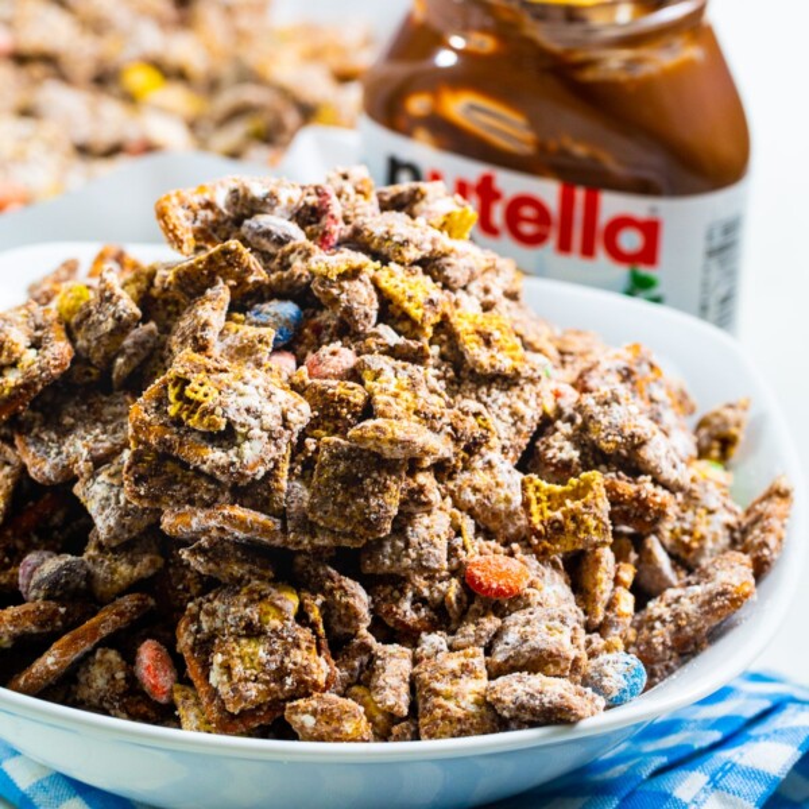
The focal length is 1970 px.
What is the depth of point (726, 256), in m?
0.525
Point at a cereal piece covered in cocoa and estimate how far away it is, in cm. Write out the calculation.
Location: (219, 418)
Opposite edges: (132, 406), (302, 428)
Size in the image = √((302 - 132)² + (428 - 406)²) = 171 px
Physical size ≈ 3.0 cm
Depth = focal length · physical size / size in the image = 1970 · 3.0 / 171 = 34.6 cm
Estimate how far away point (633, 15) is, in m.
0.495
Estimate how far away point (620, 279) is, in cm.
52.4
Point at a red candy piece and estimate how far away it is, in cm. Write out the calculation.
Location: (496, 576)
Opposite edges: (467, 573), (529, 580)
Size in the image = √((529 - 467)² + (580 - 573)²) = 62 px
Physical size ≈ 1.1 cm
Depth = focal length · physical size / size in the image = 1970 · 1.1 / 62 = 35.0 cm
